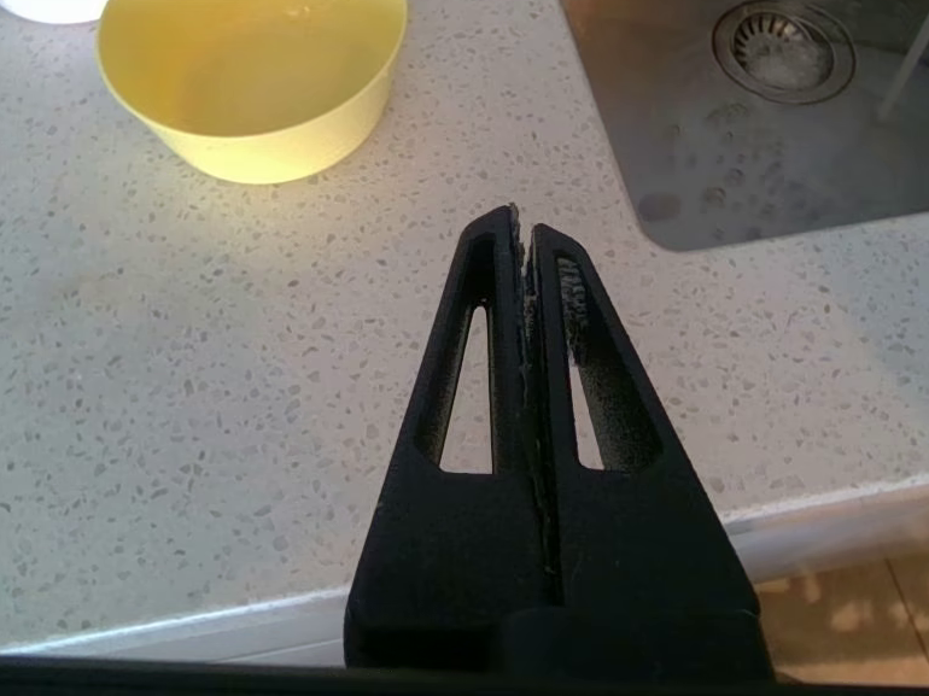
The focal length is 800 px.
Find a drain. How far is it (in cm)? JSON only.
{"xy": [782, 46], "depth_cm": 66.3}
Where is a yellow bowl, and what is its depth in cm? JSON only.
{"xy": [251, 24], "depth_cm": 35.4}
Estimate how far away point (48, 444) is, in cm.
26.6
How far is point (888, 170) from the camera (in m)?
0.59
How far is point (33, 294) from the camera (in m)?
0.30
